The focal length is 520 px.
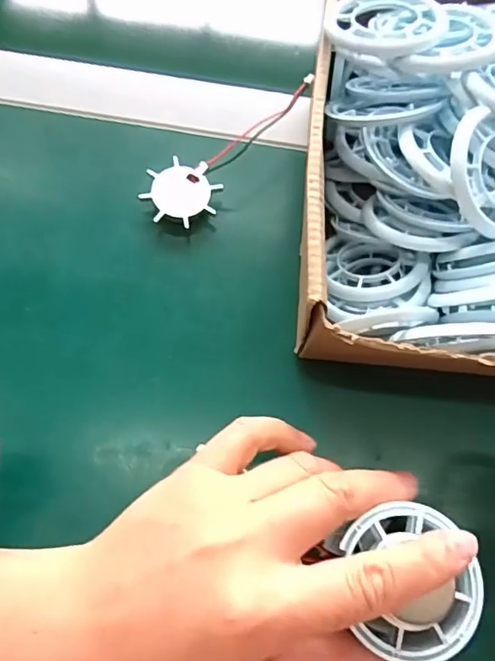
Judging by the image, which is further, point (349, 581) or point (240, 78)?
point (240, 78)

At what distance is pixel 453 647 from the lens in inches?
7.50

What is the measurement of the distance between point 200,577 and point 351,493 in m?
0.06

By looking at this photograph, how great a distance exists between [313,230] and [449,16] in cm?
12.8

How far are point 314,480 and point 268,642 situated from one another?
0.187ft

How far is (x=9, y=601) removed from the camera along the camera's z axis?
188 mm

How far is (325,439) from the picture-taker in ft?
0.94

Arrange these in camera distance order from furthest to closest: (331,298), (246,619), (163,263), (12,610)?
1. (163,263)
2. (331,298)
3. (12,610)
4. (246,619)

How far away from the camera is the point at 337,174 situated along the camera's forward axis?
11.19 inches

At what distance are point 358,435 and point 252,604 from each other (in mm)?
140

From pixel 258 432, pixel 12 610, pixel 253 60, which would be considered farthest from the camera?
pixel 253 60

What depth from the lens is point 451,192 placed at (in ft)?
0.73

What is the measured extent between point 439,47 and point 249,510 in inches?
8.53

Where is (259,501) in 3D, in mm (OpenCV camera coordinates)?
(5, 64, 194)

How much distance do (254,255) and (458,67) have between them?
0.14 metres

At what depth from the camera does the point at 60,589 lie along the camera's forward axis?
191mm

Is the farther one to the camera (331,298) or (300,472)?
(331,298)

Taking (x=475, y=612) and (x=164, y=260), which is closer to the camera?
(x=475, y=612)

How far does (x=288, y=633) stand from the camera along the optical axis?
0.17 metres

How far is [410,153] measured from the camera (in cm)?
23.2

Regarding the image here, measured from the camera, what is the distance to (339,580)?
0.567 ft

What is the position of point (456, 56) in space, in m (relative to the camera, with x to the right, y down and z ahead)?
(0.094, -0.123, 0.234)

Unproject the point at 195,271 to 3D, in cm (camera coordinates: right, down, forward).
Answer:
(-3.0, -3.4, 30.0)
